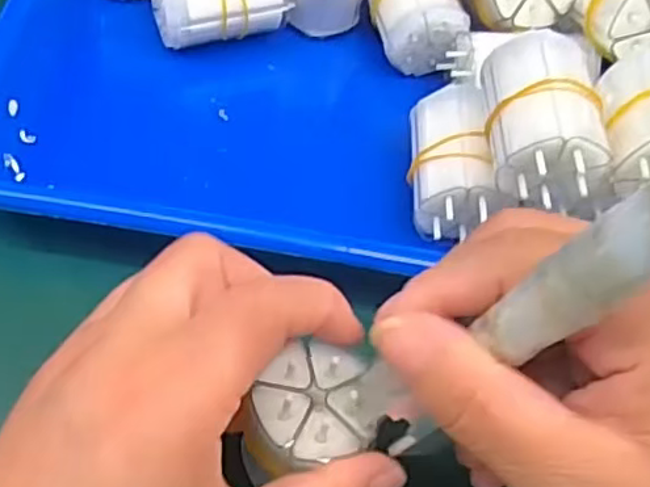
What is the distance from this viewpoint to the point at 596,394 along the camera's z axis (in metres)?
0.185

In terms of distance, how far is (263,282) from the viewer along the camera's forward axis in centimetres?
20.1

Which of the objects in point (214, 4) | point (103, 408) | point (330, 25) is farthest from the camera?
point (330, 25)

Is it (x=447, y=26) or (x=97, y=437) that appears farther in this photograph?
(x=447, y=26)

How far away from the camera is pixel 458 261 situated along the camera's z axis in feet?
0.669

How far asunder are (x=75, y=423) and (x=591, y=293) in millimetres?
120

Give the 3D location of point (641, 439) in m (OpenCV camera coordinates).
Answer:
(0.069, 0.043, 0.174)

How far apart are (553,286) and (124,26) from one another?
0.268 m

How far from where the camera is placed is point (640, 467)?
174 millimetres

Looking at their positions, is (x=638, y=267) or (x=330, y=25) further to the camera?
(x=330, y=25)

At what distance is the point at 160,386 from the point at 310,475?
5.2 cm

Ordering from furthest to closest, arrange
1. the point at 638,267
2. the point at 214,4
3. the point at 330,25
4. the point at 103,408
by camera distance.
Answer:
1. the point at 330,25
2. the point at 214,4
3. the point at 103,408
4. the point at 638,267

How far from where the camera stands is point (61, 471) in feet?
0.569

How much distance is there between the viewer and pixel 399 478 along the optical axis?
21.9cm

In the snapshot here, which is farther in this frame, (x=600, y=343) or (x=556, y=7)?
(x=556, y=7)

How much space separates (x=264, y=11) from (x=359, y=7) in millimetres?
54

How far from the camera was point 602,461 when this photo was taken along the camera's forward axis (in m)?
0.177

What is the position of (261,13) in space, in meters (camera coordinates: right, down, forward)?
(-0.030, -0.107, 0.357)

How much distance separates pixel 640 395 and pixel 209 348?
98 millimetres

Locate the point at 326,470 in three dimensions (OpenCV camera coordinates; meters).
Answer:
(0.000, 0.061, 0.207)

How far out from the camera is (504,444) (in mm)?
182

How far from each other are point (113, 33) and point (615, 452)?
11.38 inches

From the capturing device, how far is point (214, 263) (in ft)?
0.725
